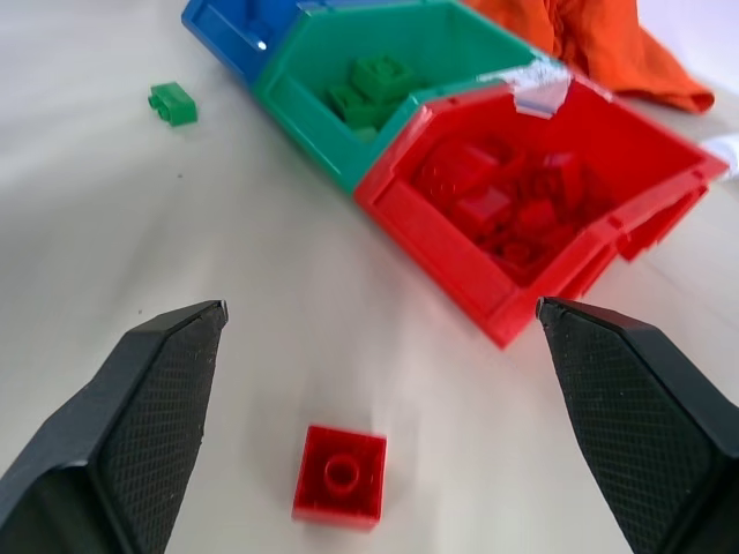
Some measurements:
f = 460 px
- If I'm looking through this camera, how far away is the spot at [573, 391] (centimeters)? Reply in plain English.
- From where the picture was taken, the spot at [573, 391] is about 9.0 centimeters away.
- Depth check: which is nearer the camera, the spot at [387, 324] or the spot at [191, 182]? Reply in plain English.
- Of the spot at [387, 324] and the spot at [191, 182], the shallower in depth is the spot at [387, 324].
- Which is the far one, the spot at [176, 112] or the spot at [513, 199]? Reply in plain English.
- Between the spot at [176, 112] and the spot at [513, 199], the object deeper in the scene is the spot at [176, 112].
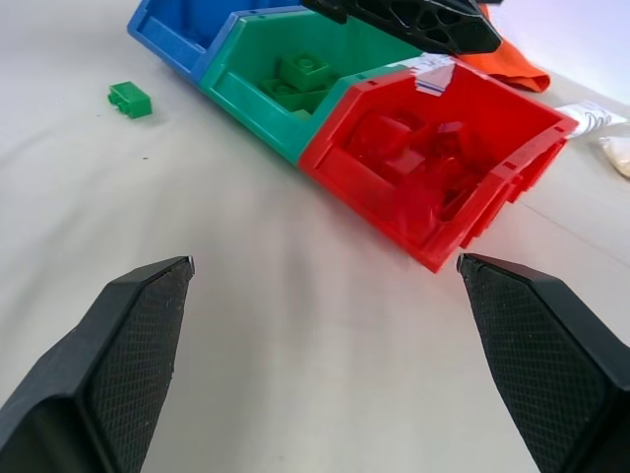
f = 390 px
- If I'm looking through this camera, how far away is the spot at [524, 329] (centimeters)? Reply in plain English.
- From where the picture was taken, the spot at [524, 329] is about 7.4 centimeters away.
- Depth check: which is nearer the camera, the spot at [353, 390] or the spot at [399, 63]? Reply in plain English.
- Of the spot at [353, 390] and the spot at [399, 63], the shallower in depth is the spot at [353, 390].
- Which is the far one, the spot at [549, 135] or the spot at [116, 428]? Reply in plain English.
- Between the spot at [549, 135] and the spot at [116, 428], the object deeper in the scene is the spot at [549, 135].
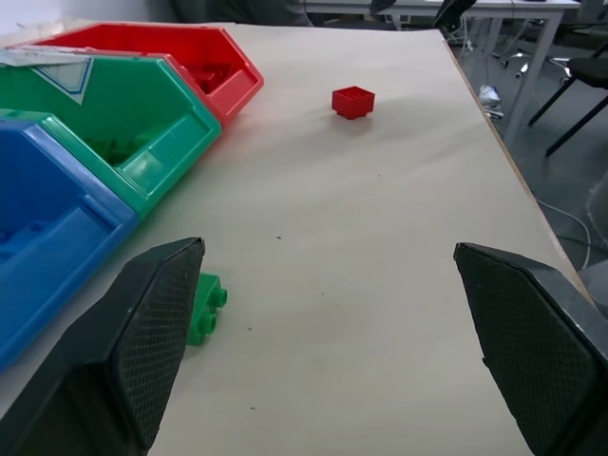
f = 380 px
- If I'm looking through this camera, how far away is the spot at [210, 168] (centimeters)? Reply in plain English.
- From where the picture was taken, the spot at [210, 168] is about 29.1 centimeters away.
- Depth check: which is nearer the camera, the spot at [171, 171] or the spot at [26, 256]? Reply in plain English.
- Of the spot at [171, 171] and the spot at [26, 256], the shallower in depth is the spot at [26, 256].
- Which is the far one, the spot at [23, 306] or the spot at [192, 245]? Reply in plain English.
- Between the spot at [23, 306] and the spot at [192, 245], the object deeper in the scene is the spot at [23, 306].
